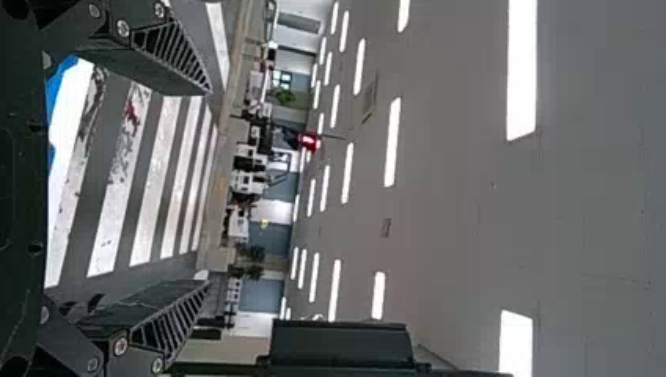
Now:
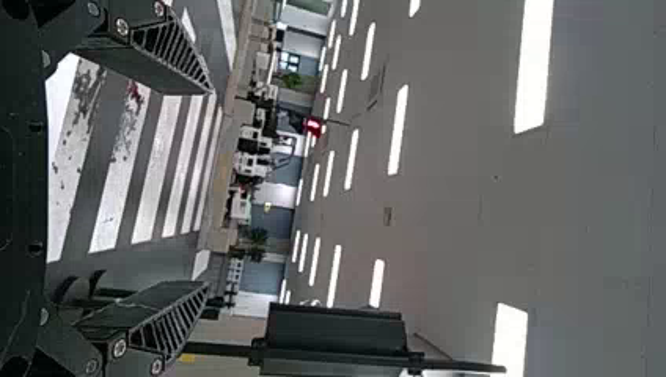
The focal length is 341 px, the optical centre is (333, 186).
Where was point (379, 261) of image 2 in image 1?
[379, 273]
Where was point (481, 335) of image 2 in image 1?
[486, 343]
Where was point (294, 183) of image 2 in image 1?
[291, 199]
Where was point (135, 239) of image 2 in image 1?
[134, 261]
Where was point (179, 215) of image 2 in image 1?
[177, 235]
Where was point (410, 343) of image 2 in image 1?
[416, 354]
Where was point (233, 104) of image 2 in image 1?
[228, 122]
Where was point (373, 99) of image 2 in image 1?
[367, 113]
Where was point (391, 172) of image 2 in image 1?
[388, 183]
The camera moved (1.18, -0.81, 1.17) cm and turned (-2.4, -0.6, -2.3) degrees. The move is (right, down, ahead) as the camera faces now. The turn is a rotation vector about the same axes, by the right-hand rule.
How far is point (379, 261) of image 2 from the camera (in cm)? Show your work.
In image 1: (379, 273)
Lens distortion: small
With the camera's turn undone = (379, 273) rotated by (2.4, 0.6, 2.3) degrees = (379, 260)
Shift in y = 260 - 261 = -1 px, too small to triangulate
Depth ≈ 442.0 cm
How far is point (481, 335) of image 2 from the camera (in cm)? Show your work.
In image 1: (486, 343)
Lens distortion: small
With the camera's turn undone = (486, 343) rotated by (2.4, 0.6, 2.3) degrees = (481, 333)
Shift in y = 333 - 335 = -2 px, too small to triangulate
Depth ≈ 233.5 cm
